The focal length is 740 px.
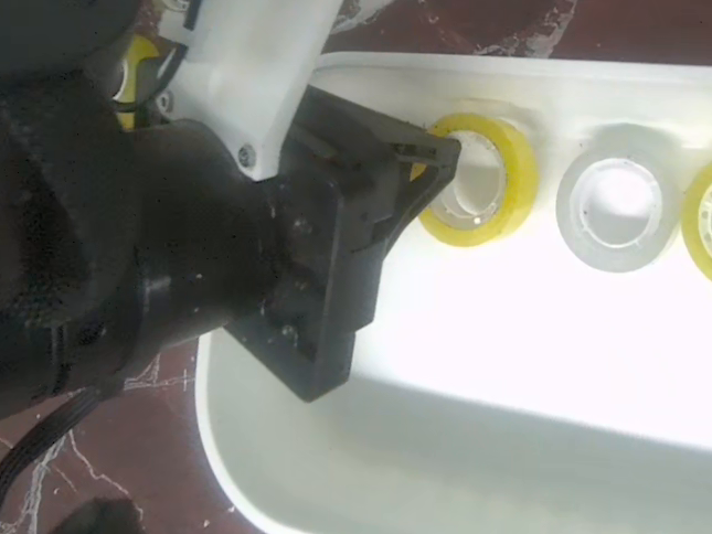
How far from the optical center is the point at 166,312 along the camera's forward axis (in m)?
0.201

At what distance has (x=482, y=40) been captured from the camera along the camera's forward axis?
317 mm

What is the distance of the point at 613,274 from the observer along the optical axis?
29.1 centimetres

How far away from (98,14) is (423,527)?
21.7cm

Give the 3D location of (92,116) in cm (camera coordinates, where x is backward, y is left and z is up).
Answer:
(-12.3, 4.0, 2.3)

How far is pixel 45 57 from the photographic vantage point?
0.367 ft

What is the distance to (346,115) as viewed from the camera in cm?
22.9

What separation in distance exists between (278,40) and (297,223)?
0.047 m

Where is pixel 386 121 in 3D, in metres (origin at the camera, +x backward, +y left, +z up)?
(-0.246, -0.011, 0.046)

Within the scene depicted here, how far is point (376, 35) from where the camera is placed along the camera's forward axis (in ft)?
1.120

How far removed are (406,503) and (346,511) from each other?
0.024 m

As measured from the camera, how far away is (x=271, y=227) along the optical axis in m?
0.217

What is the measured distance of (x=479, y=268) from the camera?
1.043 feet

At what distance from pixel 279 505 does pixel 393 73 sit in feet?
0.502

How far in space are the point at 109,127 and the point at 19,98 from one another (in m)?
0.019

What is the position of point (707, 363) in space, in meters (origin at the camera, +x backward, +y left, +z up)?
(-0.276, -0.134, -0.034)

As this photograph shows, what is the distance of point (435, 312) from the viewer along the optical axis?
0.328 meters
